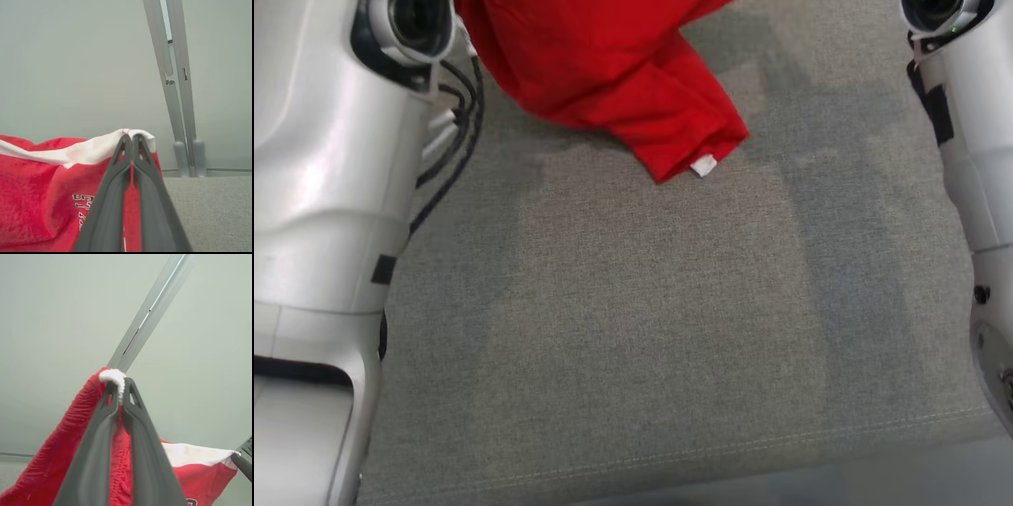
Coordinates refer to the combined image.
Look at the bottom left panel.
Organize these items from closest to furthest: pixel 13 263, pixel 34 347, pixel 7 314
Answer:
pixel 13 263
pixel 7 314
pixel 34 347

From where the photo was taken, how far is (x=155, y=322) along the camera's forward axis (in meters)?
0.442

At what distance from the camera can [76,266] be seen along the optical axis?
0.323m

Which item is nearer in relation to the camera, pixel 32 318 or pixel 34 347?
pixel 32 318

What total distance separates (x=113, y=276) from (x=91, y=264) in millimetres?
49

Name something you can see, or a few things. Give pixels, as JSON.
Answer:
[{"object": "garment", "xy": [55, 457]}]

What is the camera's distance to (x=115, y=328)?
0.411 metres

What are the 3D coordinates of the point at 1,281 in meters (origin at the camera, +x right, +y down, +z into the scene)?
(-0.233, -0.184, 0.291)

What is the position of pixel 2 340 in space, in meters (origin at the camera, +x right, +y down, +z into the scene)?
(-0.264, -0.084, 0.343)

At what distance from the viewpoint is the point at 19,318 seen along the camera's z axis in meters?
0.332

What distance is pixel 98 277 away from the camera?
343 mm

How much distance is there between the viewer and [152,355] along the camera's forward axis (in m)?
0.493

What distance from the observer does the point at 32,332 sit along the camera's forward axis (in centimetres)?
35.3

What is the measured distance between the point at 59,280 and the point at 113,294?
0.374ft

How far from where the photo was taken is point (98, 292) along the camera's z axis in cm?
35.8

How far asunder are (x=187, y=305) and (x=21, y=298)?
39.1 cm

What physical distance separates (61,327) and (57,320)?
0.057ft
